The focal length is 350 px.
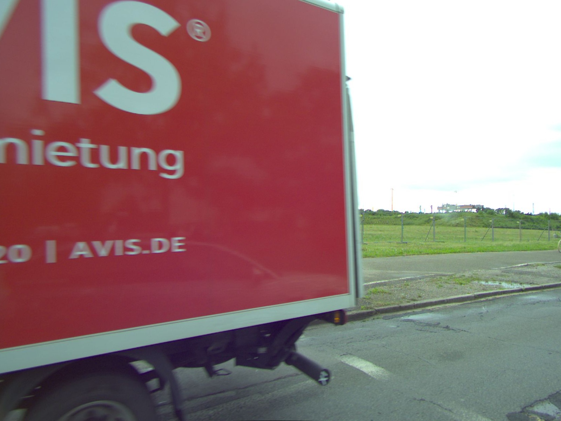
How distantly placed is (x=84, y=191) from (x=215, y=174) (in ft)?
2.27

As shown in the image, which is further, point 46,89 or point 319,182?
point 319,182

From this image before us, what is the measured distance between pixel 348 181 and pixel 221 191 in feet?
3.25

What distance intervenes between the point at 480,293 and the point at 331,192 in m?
7.03

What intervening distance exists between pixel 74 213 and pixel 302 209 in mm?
1340

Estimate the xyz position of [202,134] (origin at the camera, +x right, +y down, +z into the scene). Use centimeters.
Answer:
(-46, -43, 203)

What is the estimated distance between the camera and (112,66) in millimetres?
1807

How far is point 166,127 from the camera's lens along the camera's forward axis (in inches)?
76.2

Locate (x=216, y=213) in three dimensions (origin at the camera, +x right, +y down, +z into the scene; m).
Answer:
(-0.38, 0.02, 2.06)

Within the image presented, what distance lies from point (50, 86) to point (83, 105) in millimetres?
154

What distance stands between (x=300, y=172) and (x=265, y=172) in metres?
0.27

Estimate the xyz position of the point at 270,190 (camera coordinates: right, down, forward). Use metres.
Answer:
(-0.06, -0.12, 2.24)

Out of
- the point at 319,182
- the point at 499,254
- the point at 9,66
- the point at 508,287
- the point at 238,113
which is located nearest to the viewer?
the point at 9,66

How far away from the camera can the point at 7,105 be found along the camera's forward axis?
159 cm

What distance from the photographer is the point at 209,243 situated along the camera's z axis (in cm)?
204

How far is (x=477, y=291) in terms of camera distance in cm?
788

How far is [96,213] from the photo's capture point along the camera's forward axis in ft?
5.74

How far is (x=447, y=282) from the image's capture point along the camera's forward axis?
343 inches

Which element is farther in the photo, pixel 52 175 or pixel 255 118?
pixel 255 118

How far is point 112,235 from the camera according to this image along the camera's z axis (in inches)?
69.6

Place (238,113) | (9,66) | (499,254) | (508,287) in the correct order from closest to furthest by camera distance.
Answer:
(9,66), (238,113), (508,287), (499,254)

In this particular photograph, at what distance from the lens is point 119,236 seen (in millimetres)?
1791
